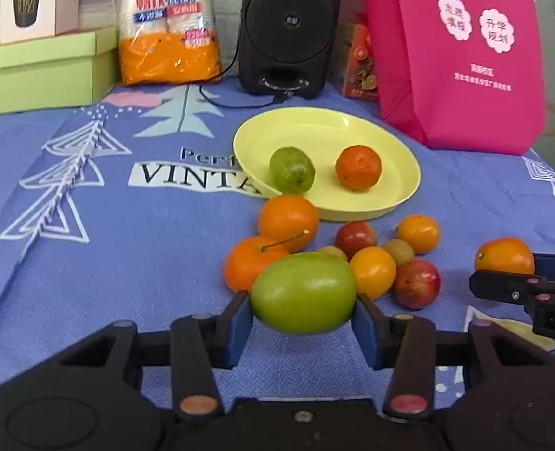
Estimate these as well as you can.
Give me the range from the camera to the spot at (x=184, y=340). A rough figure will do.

9 centimetres.

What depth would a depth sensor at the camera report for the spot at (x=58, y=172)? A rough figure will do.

28 centimetres.

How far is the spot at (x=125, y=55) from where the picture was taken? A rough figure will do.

42 centimetres.

